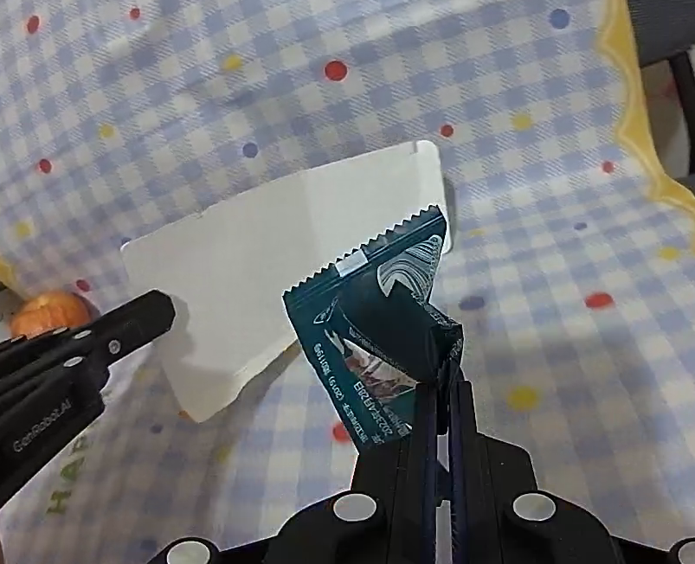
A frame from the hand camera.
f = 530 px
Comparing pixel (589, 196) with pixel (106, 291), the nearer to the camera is pixel (589, 196).
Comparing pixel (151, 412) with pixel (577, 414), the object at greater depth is pixel (151, 412).
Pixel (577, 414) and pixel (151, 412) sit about 24 cm from each other.
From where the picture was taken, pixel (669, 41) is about 30 cm away.
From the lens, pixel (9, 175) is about 39 cm away.
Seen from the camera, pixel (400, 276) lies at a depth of 15 cm.
